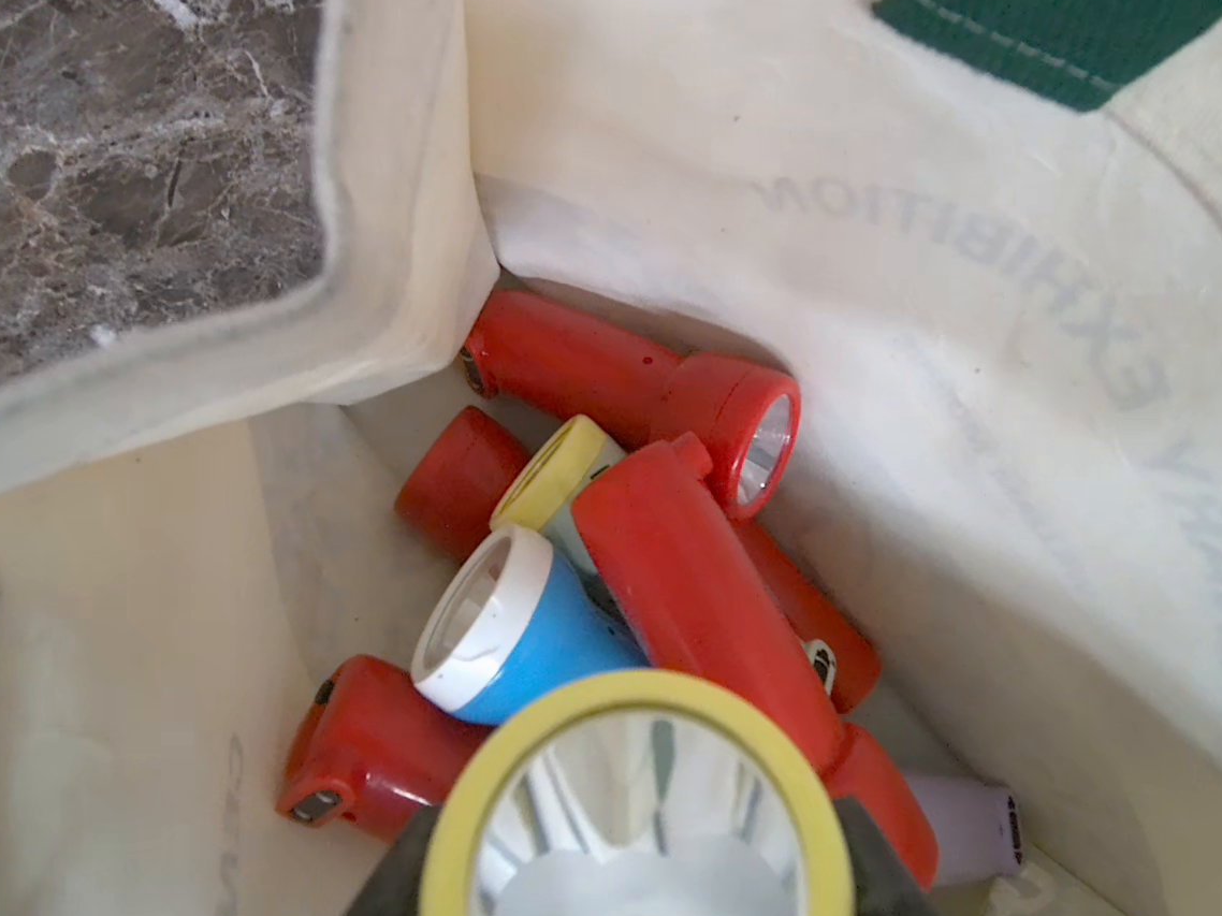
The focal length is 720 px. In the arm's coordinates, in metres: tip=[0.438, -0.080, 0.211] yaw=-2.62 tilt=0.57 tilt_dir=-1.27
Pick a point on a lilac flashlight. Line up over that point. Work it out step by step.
Lilac flashlight: pixel (970, 830)
Spot straight below the gripper: (590, 677)
Offset right in the picture ≈ 0.146 m
Offset up in the picture ≈ -0.068 m
Picture right, in the arm's axes = (cos(yaw), sin(yaw)) = (cos(-2.62), sin(-2.62)) = (-0.867, -0.498)
Picture up, in the arm's axes = (-sin(yaw), cos(yaw)) = (0.498, -0.867)
Move = offset right × picture right + offset up × picture up = 0.146 × (-0.867, -0.498) + (-0.068) × (0.498, -0.867) = (-0.160, -0.014) m
New position = tip + move = (0.438, -0.080) + (-0.160, -0.014) = (0.278, -0.094) m
Distance to move = √((-0.160)² + (-0.014)²) = 0.161 m
Lined up before the move (within 0.02 m)? 0.161 ≥ 0.02, so no
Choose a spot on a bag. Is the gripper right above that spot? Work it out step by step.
Bag: pixel (1061, 353)
Spot straight below the gripper: (590, 677)
Offset right in the picture ≈ 0.088 m
Offset up in the picture ≈ 0.071 m
Picture right, in the arm's axes = (cos(yaw), sin(yaw)) = (cos(-2.62), sin(-2.62)) = (-0.867, -0.498)
Picture up, in the arm's axes = (-sin(yaw), cos(yaw)) = (0.498, -0.867)
Move = offset right × picture right + offset up × picture up = 0.088 × (-0.867, -0.498) + 0.071 × (0.498, -0.867) = (-0.041, -0.105) m
New position = tip + move = (0.438, -0.080) + (-0.041, -0.105) = (0.397, -0.185) m
Distance to move = √((-0.041)² + (-0.105)²) = 0.113 m
Lined up (within 0.02 m)? 0.113 ≥ 0.02, so no
